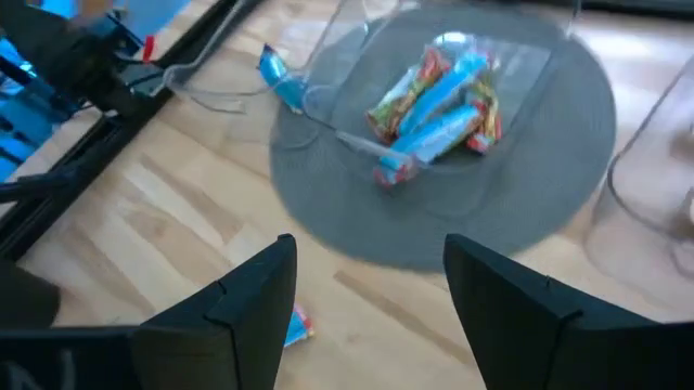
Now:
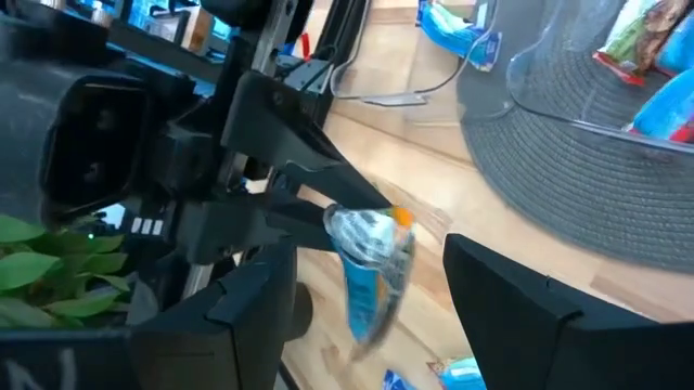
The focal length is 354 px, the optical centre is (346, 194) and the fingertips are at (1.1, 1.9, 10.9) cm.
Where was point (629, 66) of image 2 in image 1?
[382, 128]
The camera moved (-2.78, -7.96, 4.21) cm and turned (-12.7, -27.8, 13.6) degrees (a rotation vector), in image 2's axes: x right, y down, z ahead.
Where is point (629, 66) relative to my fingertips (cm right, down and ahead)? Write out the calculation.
Same point in image 1: (382, 128)
Lens distortion: small
Corrected for the turn = (382, 128) rotated by (12.7, 27.8, -13.6) degrees = (557, -14)
Disparity in y = -14 − 66 = -80 px
Pixels from centre = -14 − 194 = -208 px
Depth = (focal length × move down − pixels from centre × move ahead) ÷ disparity = (354 × (-7.96) − (-208) × 4.21) ÷ (-80) = (-2817.84 − (-875.68)) ÷ (-80) = -1942.16 ÷ (-80) = 24.3 cm
Right of the camera ≈ 19.7 cm
Down from the camera ≈ -8.9 cm
From the fingertips = (right, down, depth) − fingertips = (19.7, -8.9, 24.3) − (1.1, 1.9, 10.9) = (18.6, -10.8, 13.4) cm
Is that point where the fingertips would close? no
